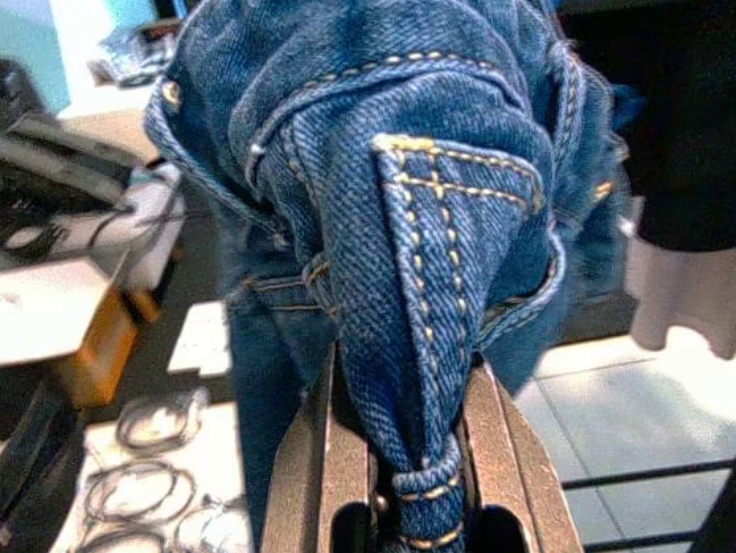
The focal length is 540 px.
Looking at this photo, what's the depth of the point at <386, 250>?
Somewhere near 69 mm.
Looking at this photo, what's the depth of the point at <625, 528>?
Somewhere near 920 mm.
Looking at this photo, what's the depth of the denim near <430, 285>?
Somewhere near 69 mm.
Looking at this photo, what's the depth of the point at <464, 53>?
Somewhere near 87 mm.
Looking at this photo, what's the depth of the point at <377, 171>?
Somewhere near 71 mm.
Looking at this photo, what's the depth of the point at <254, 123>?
Somewhere near 95 mm.
